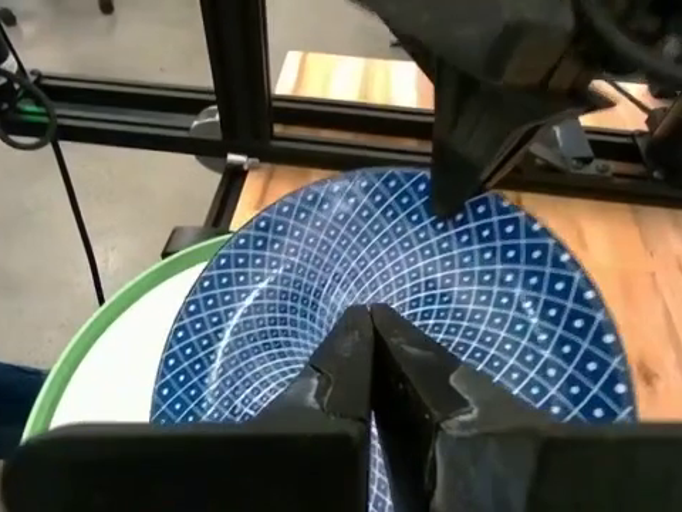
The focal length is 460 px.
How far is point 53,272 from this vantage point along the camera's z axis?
113.5cm

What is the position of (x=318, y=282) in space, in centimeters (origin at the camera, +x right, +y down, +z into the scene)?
(-1.2, 1.4, 24.1)

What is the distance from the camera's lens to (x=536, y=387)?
0.178 m

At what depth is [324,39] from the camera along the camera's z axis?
6.572ft

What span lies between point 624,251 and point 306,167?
0.853 ft

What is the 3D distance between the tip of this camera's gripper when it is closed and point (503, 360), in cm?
10.3

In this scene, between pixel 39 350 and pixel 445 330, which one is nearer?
pixel 445 330

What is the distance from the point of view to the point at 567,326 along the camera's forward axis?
0.177 m

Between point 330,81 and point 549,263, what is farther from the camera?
point 330,81

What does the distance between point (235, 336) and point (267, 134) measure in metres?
0.199

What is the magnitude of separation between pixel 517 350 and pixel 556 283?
1.20 inches

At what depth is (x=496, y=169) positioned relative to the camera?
201 millimetres

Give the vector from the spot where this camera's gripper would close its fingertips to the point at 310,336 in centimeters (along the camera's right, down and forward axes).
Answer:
(-2.1, 2.2, 12.4)

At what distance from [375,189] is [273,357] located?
100mm

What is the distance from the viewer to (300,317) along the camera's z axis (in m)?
0.237

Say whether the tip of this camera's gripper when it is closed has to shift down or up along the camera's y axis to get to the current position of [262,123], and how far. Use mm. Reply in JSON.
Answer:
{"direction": "up", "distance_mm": 124}

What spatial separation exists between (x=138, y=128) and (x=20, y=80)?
10.3 cm

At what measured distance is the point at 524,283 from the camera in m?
0.193

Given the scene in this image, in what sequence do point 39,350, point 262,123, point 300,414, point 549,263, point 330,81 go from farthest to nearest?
1. point 39,350
2. point 330,81
3. point 262,123
4. point 549,263
5. point 300,414

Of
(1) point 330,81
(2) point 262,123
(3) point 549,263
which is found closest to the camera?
(3) point 549,263

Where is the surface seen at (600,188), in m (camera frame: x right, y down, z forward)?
(0.212, -0.055, 0.384)

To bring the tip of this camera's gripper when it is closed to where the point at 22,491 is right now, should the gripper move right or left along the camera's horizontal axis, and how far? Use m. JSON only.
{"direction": "left", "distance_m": 0.030}

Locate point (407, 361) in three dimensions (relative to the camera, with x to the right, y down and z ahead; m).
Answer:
(0.011, 0.017, 0.076)

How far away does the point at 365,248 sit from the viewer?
238 mm

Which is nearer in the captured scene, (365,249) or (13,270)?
(365,249)

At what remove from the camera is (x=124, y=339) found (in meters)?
0.255

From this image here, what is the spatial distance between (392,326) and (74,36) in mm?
2245
